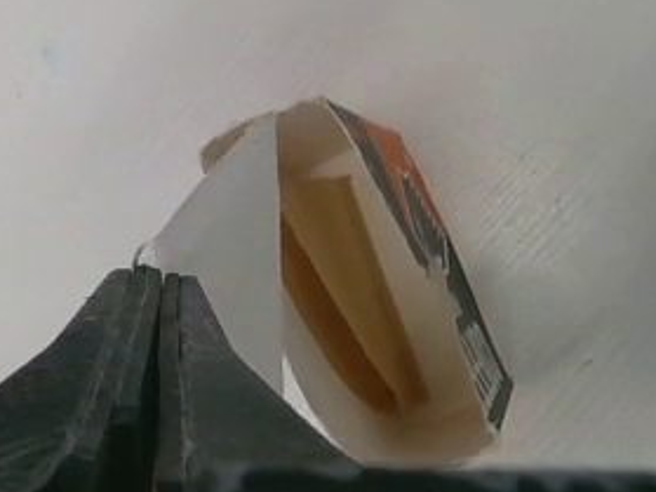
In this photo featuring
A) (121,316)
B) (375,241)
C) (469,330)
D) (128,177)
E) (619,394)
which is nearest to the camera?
(121,316)

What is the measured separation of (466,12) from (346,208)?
161 millimetres

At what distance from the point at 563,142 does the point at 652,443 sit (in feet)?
0.454

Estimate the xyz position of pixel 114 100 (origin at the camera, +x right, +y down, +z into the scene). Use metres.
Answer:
(-0.118, -0.081, 0.496)

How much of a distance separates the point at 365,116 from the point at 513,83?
0.071m

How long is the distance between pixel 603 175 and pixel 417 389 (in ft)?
0.490

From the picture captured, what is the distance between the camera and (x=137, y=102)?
493 millimetres

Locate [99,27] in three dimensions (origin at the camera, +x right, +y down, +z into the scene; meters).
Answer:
(-0.127, -0.123, 0.499)

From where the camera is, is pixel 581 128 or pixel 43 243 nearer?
pixel 581 128

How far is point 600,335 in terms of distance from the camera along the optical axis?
1.439ft

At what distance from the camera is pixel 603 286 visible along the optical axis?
438 mm

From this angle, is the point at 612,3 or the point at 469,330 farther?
the point at 612,3

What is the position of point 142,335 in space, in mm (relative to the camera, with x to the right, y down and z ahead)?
(-23, 11, 112)

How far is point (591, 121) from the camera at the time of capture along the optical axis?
0.441m

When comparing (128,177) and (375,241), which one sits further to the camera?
(128,177)

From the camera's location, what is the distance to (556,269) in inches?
17.45

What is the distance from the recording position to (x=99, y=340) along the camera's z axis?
0.349ft

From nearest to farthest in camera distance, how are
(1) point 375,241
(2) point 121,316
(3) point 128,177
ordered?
1. (2) point 121,316
2. (1) point 375,241
3. (3) point 128,177

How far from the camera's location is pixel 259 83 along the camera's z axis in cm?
47.7

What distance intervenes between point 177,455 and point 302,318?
285 millimetres

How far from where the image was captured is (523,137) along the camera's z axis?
1.468 ft

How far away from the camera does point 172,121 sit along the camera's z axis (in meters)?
0.488

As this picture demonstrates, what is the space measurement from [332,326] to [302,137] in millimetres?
75
